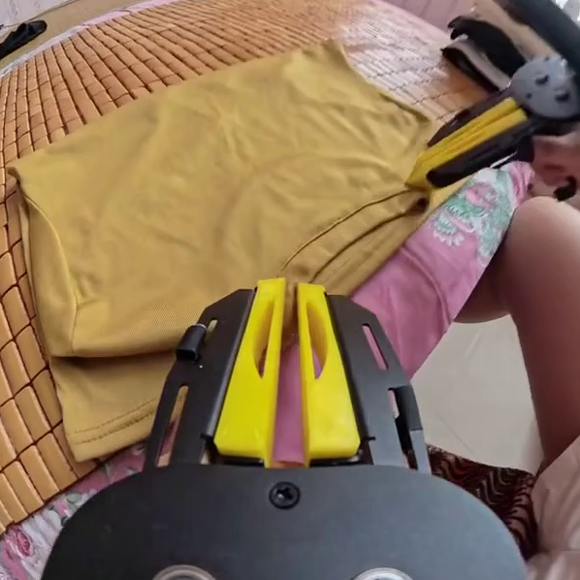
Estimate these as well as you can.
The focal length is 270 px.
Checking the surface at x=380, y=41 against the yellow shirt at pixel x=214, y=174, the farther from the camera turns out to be the surface at x=380, y=41.
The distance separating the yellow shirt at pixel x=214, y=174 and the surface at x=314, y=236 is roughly 4 in.
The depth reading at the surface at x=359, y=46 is 16 in.
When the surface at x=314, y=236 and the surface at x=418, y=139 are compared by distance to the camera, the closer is the surface at x=314, y=236.
